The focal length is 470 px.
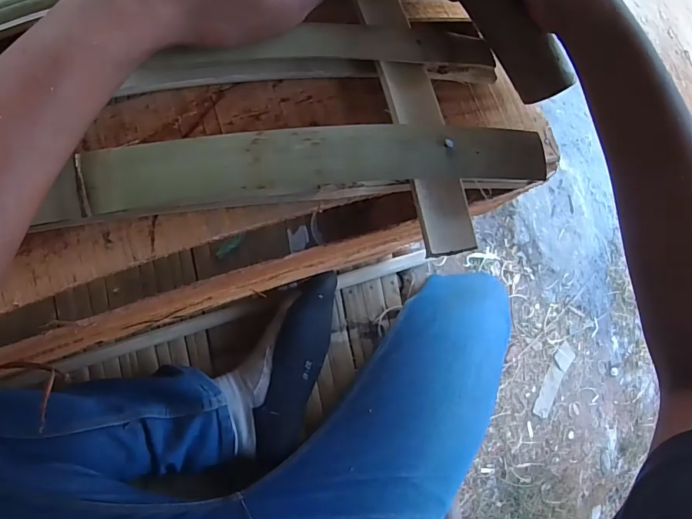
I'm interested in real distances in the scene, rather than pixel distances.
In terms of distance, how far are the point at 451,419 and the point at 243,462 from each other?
242 millimetres

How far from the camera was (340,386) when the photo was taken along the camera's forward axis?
596 millimetres

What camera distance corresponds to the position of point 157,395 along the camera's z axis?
0.478m

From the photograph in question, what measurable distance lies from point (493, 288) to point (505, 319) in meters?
0.043

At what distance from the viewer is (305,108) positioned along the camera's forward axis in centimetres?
25.4

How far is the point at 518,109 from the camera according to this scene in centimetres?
30.1

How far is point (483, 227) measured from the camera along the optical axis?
1460mm

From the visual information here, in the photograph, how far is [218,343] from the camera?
1.840 feet

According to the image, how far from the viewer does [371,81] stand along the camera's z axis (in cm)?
26.7

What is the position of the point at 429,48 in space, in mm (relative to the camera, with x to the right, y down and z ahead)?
(52, -123, 253)

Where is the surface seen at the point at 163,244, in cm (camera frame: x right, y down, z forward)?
(-8.8, -0.9, 21.9)

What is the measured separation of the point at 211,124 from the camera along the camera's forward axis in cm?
23.7

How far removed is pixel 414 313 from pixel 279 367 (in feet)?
0.576

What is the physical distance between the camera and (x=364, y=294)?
0.623m

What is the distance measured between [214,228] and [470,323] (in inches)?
15.67

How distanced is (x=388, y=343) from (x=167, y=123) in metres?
0.393

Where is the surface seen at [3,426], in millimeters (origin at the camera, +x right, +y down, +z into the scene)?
(-332, 157, 352)

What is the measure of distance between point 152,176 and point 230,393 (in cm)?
36.3
